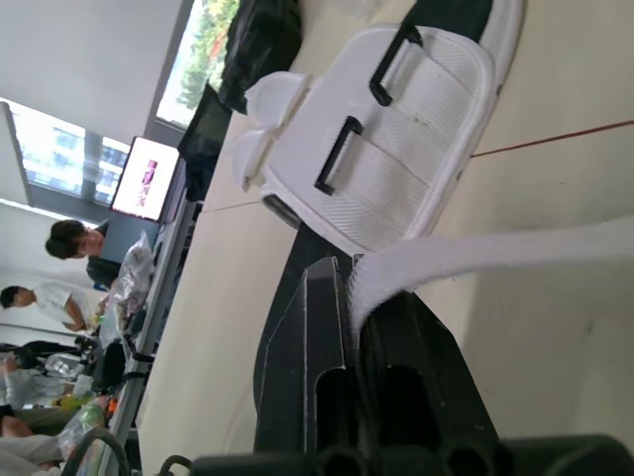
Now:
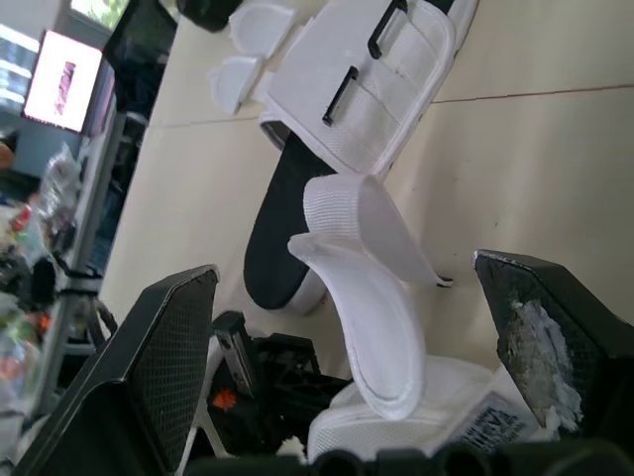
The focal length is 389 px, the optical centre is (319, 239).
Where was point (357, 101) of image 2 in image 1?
[365, 161]
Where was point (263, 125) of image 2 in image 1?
[265, 200]
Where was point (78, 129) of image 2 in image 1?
[156, 218]
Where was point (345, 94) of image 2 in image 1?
[346, 153]
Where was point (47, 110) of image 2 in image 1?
[131, 203]
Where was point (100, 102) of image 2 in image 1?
[176, 193]
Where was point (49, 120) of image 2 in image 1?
[131, 211]
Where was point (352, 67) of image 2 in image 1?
[350, 118]
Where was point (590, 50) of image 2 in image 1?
out of view
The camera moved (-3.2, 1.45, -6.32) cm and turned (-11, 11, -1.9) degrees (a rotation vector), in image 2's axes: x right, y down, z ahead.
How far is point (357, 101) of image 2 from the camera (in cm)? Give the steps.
Same point in image 1: (365, 161)
Lens distortion: small
Without the rotation = (365, 161) rotated by (11, -11, 1.9) degrees = (294, 80)
Shift in x = 294 - 357 = -63 px
Pixels from centre = 294 - 319 = -25 px
Depth = (focal length * move right - pixels from centre * move ahead) / shift = (389 * (-3.2) - (-25) * (-6.32)) / (-63) = (-1244.8 - 158) / (-63) = -1402.8 / (-63) = 22.3 cm
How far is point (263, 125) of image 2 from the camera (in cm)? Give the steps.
Same point in image 1: (265, 200)
Lens distortion: small
Without the rotation = (265, 200) rotated by (11, -11, 1.9) degrees = (184, 115)
Shift in x = 184 - 263 = -79 px
Pixels from centre = 184 - 319 = -135 px
Depth = (focal length * move right - pixels from centre * move ahead) / shift = (389 * (-3.2) - (-135) * (-6.32)) / (-79) = (-1244.8 - 853.2) / (-79) = -2098 / (-79) = 26.6 cm
